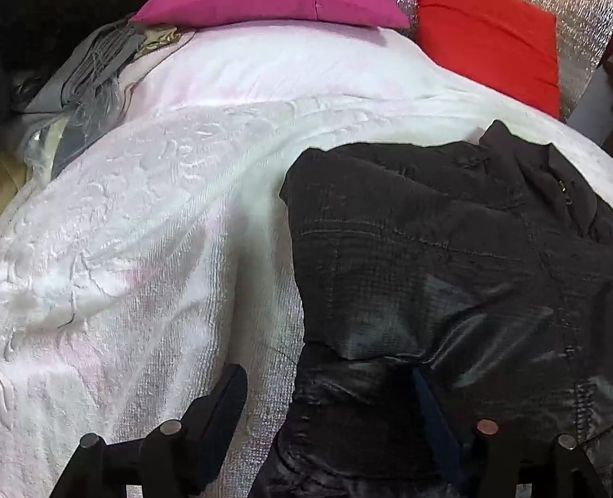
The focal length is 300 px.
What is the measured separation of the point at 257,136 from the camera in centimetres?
26.8

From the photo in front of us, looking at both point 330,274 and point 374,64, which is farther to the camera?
point 374,64

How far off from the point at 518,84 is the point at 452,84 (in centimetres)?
26.1

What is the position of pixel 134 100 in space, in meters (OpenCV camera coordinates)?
(-0.270, -0.244, 0.369)

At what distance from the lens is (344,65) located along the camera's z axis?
1.116 ft

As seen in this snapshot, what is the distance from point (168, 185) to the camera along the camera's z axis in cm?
23.2

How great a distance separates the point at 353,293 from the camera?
12.0cm

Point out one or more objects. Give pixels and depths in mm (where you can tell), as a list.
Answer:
- white bed cover [133, 249]: 187 mm
- red pillow [486, 33]
- large black jacket [471, 274]

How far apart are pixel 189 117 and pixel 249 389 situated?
1.095 feet

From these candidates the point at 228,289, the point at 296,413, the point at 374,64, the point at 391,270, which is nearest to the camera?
the point at 296,413

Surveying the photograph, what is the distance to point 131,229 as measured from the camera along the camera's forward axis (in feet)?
0.661

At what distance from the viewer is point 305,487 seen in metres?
0.084

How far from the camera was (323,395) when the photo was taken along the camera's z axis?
0.337 ft

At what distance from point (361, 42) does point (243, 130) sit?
0.228 meters

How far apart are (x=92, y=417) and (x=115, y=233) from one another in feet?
0.461

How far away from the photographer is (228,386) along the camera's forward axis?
9.0 centimetres

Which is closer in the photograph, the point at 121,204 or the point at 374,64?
the point at 121,204

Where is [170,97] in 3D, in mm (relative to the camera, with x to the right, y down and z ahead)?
(-203, -233, 369)
